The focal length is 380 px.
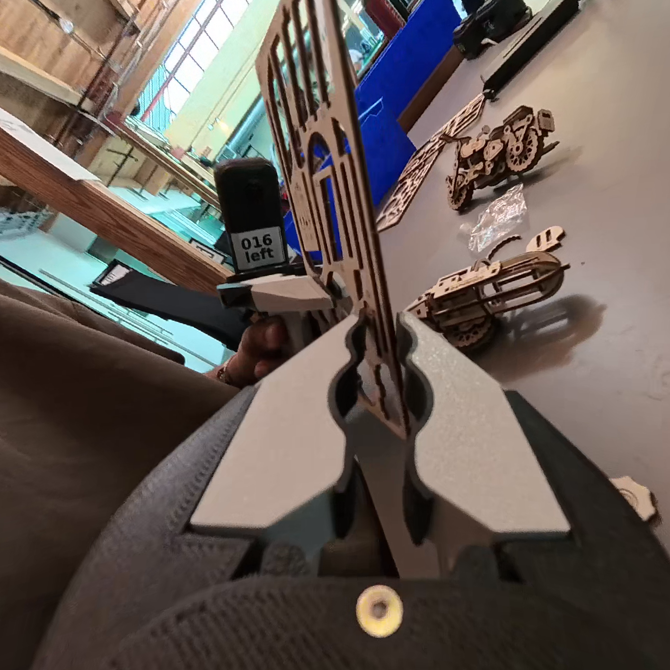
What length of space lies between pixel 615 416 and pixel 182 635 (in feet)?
0.58

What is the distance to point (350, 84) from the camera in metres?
0.12

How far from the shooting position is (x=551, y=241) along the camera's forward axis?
9.71 inches

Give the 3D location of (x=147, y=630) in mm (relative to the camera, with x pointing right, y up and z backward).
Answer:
(-24, -38, -51)

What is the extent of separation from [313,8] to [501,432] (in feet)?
0.45

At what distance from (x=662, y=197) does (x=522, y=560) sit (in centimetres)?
23.7

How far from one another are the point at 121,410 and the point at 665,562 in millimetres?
318

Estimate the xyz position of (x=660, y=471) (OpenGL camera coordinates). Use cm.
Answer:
(12.3, -5.2, -12.7)

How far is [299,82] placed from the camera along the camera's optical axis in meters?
0.15

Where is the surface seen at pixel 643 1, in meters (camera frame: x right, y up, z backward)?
(0.290, 0.311, -0.331)

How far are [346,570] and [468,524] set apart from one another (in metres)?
0.19

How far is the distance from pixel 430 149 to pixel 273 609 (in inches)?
26.59

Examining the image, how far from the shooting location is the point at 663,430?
133mm

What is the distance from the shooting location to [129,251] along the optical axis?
1970 mm

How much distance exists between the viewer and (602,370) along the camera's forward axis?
6.62 inches

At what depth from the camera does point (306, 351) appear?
110 millimetres

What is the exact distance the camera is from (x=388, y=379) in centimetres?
15.3

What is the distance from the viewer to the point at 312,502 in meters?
0.07
